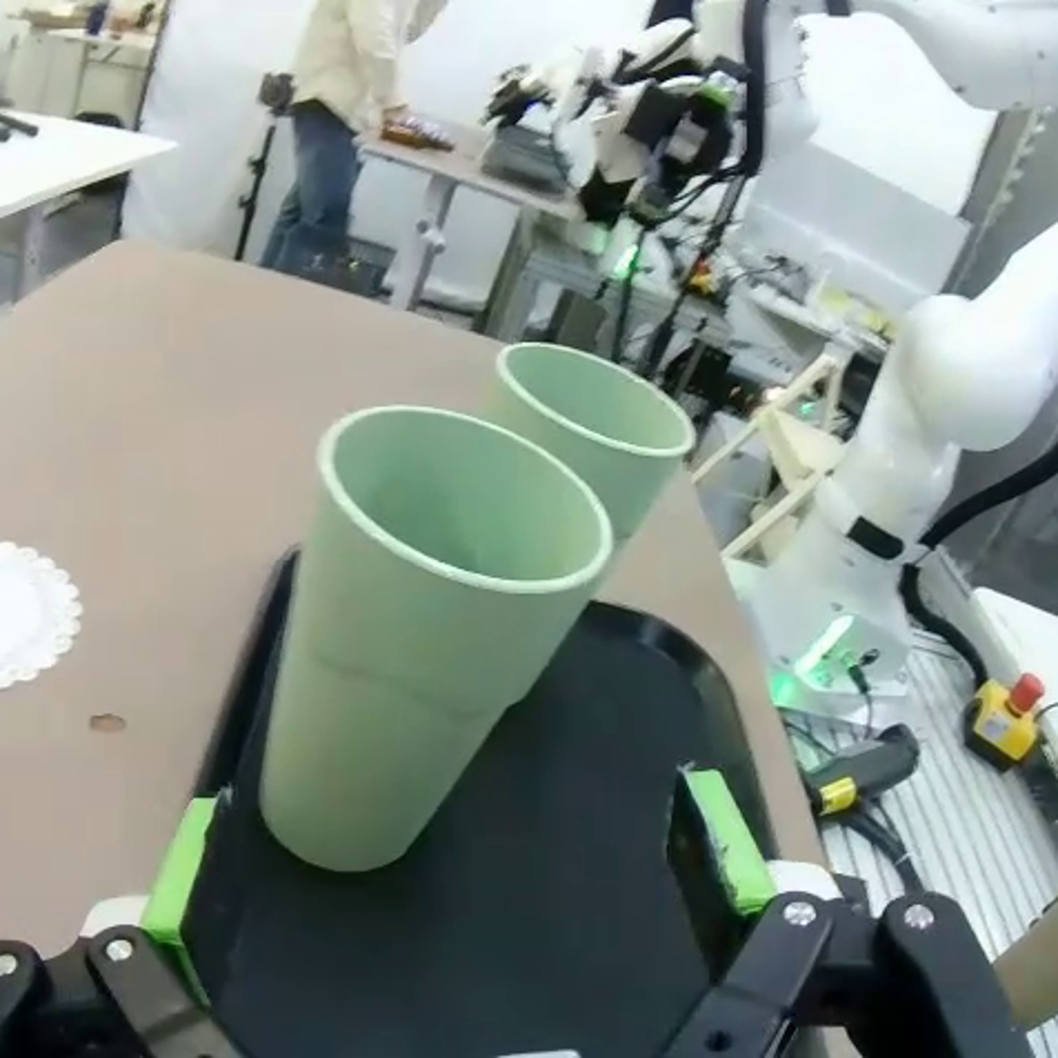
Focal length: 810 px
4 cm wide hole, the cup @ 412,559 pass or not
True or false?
false
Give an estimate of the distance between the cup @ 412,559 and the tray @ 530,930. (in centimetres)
18.4 cm
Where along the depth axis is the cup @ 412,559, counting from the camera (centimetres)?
18.9 cm
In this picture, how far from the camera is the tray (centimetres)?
29.1 cm
